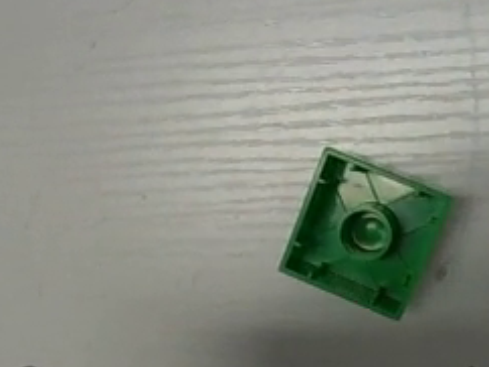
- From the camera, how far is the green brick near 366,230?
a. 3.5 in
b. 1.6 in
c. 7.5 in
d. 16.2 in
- c. 7.5 in
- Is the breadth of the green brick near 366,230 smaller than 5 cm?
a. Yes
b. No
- a. Yes
